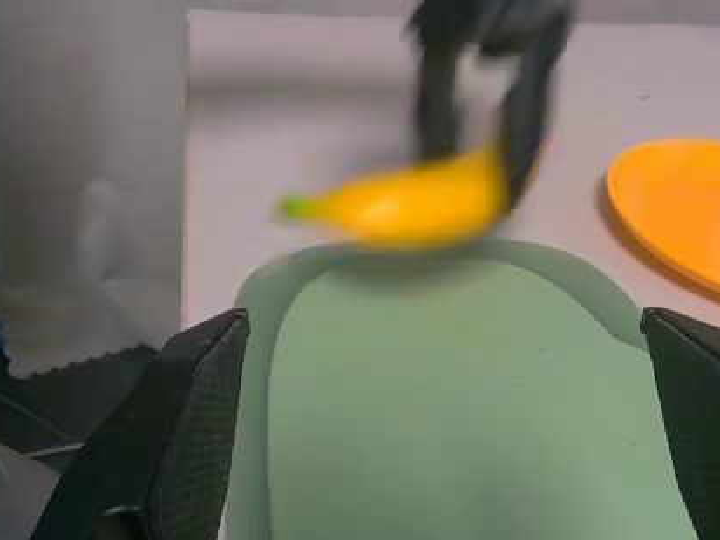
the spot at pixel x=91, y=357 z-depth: 1161 mm.
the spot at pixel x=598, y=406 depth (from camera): 298 mm.
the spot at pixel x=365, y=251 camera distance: 377 mm.
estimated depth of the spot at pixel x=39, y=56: 890 mm.
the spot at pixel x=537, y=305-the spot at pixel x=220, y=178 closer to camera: The spot at pixel x=537, y=305.
